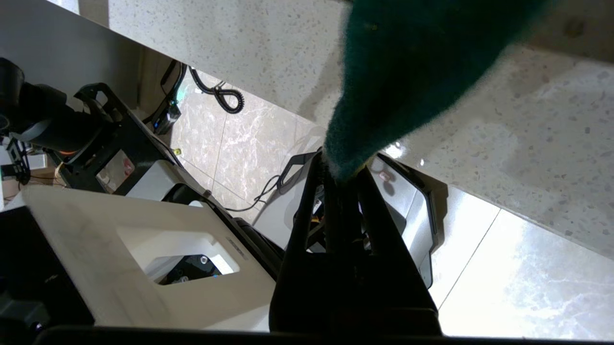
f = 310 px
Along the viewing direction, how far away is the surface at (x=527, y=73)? 7.6 inches
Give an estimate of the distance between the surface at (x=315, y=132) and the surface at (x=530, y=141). 42.0 inches
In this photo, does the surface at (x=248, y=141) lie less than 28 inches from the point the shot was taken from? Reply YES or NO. NO
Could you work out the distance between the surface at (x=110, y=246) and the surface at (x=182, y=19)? 10.7 inches
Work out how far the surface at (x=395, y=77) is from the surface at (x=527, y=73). 5.8 inches
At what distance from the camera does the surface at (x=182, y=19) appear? 14.2 inches
